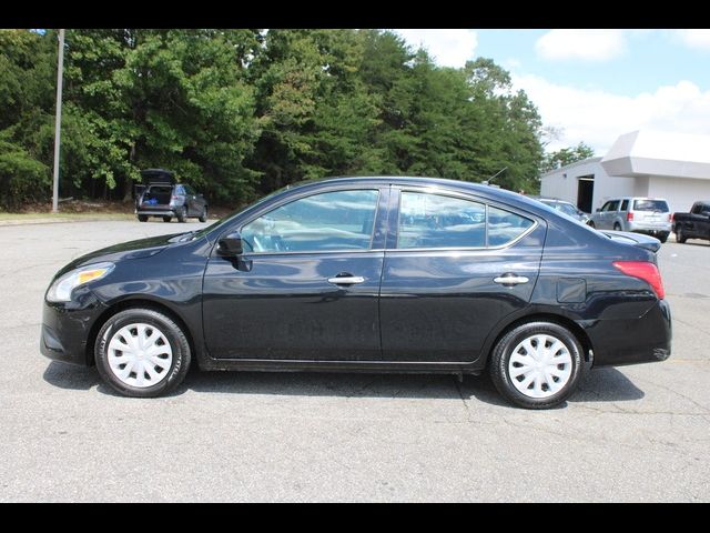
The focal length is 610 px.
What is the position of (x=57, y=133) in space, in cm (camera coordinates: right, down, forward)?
(-1157, -515, 2377)

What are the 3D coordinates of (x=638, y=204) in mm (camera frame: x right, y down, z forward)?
(11244, -2442, 24266)

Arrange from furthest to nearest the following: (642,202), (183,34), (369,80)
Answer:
(369,80) > (183,34) > (642,202)

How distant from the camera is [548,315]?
4418 millimetres

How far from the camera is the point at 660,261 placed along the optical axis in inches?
609

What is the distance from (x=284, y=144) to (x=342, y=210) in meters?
37.8

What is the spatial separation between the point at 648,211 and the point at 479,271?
22637 millimetres

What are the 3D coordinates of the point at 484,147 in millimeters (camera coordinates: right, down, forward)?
(12486, -11521, 59094)

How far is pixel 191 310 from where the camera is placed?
4.35 meters

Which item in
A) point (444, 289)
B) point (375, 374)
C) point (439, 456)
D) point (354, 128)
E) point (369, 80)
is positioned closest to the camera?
point (439, 456)

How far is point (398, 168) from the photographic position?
52188 millimetres

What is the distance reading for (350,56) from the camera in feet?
152

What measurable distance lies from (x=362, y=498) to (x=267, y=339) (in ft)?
5.15

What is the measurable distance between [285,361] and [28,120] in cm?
2683

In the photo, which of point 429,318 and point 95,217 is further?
point 95,217

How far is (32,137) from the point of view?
25969mm

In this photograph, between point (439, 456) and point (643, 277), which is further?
point (643, 277)

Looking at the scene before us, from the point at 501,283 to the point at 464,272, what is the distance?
0.90ft

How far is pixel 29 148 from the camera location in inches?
1037

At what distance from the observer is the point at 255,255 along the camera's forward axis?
4422mm

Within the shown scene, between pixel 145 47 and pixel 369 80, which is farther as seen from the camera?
pixel 369 80

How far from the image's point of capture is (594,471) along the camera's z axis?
3457mm

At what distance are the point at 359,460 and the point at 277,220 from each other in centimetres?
187
